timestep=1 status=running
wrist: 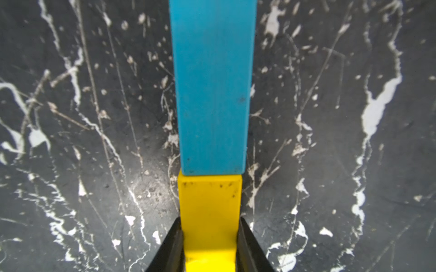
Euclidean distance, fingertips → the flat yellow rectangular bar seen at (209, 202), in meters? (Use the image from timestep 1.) approx. 0.031 meters
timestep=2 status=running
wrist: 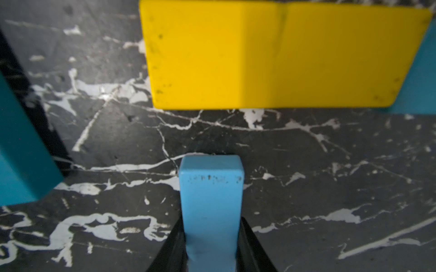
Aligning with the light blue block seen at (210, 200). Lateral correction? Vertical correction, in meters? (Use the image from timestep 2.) left by 0.001 meters; up by 0.034 meters
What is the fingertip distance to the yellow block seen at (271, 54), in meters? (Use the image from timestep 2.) approx. 0.091 meters
